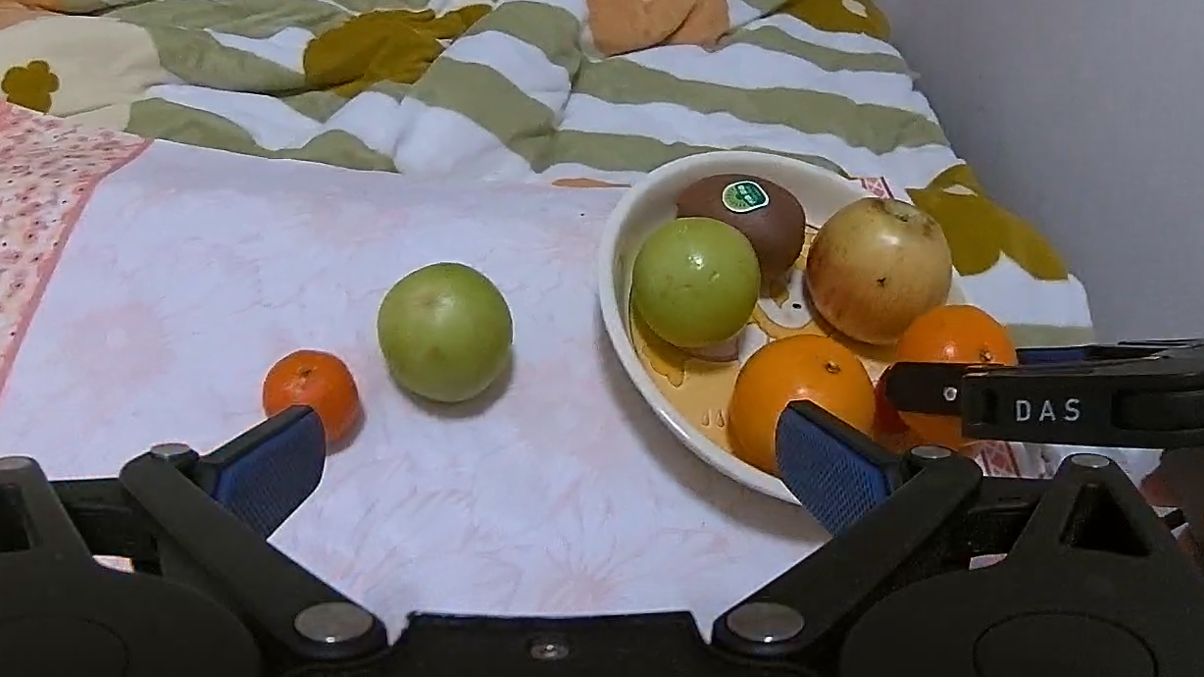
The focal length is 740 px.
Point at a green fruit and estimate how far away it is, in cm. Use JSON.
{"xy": [443, 325], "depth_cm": 26.5}
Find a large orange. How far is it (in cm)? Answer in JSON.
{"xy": [808, 365], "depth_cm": 26.4}
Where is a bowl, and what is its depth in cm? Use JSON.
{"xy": [705, 391], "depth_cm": 30.6}
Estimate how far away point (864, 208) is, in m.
0.322
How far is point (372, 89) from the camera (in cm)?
65.3
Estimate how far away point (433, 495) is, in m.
0.261
